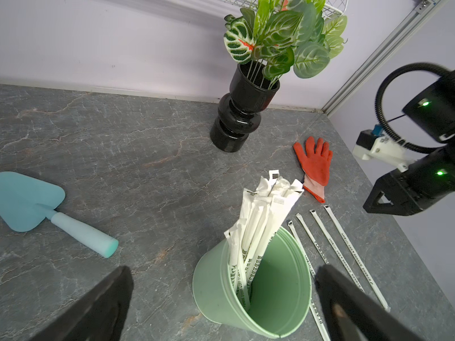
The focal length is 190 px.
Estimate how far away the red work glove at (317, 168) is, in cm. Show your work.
Real size: about 18.5 cm
Edges: (309, 136), (324, 194)
Apparent size = sqrt((324 - 309)^2 + (194 - 136)^2) = 60 px
Distance from the camera = focal length * real size / apparent size = 190 * 18.5 / 60 = 58.6 cm
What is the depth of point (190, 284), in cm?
31.2
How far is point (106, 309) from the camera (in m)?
0.076
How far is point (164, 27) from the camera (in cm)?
40.9
